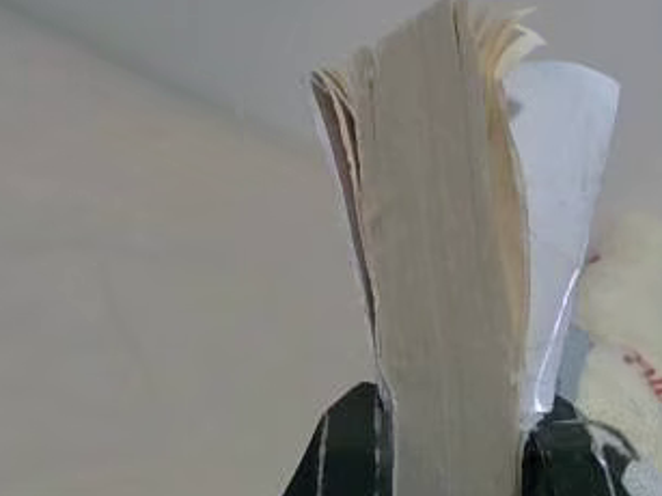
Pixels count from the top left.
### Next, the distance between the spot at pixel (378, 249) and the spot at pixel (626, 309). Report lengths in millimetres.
633 mm

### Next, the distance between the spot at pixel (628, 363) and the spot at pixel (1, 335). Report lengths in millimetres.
418 mm

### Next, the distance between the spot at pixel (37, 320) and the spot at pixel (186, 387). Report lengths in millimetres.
102 mm

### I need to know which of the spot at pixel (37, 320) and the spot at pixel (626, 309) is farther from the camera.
the spot at pixel (626, 309)

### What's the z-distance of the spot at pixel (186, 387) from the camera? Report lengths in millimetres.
530 mm

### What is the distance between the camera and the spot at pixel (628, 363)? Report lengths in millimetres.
614 mm

